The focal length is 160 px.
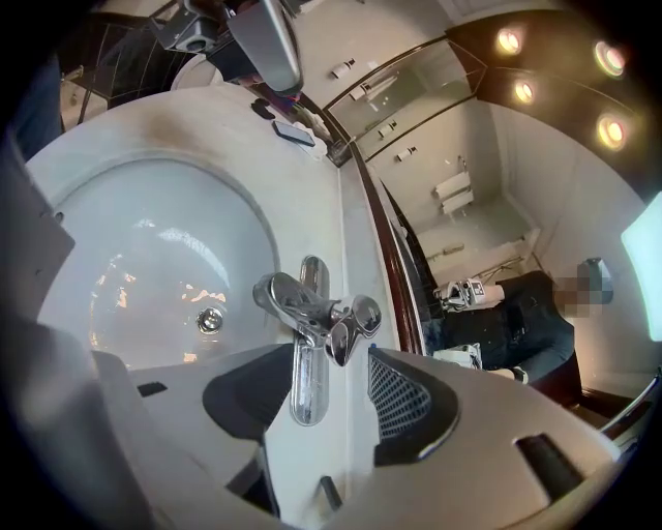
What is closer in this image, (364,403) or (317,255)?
(364,403)

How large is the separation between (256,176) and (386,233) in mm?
293

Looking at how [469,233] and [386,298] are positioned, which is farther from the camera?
[469,233]

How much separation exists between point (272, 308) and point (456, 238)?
1898 millimetres

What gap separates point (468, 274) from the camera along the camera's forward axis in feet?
4.803

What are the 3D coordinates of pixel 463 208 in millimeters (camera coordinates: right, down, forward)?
(1430, -625, 1353)

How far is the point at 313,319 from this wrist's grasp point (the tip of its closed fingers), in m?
0.050

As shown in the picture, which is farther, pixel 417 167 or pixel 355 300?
pixel 417 167

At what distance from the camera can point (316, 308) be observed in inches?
6.24

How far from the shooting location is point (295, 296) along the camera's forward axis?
0.123 metres

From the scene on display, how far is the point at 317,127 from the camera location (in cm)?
66.0

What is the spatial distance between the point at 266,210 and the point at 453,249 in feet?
5.880

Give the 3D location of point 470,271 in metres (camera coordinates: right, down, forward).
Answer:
(1.528, 0.065, 1.410)

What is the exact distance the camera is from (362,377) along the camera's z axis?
223mm

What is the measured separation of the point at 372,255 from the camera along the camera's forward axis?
0.327 meters

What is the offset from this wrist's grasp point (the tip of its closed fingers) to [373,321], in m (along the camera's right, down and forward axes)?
(0.054, 0.010, 0.063)

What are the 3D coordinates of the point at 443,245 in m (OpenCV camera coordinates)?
(1.196, -0.217, 1.481)

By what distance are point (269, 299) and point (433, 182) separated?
5.366 feet

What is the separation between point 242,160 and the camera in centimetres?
25.0

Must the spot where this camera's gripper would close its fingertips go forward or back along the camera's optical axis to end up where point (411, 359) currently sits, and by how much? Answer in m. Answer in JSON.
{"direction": "back", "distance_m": 0.032}

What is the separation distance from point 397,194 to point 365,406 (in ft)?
5.135

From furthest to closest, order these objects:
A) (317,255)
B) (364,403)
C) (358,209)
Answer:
(358,209) → (317,255) → (364,403)

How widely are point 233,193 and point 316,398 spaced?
0.354 meters

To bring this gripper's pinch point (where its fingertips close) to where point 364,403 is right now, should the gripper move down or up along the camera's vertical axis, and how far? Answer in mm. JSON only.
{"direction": "down", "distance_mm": 164}

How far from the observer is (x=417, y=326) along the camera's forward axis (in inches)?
8.27

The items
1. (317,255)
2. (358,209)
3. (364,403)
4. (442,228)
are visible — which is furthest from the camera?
(442,228)

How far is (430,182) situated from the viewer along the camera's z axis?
3.872 feet
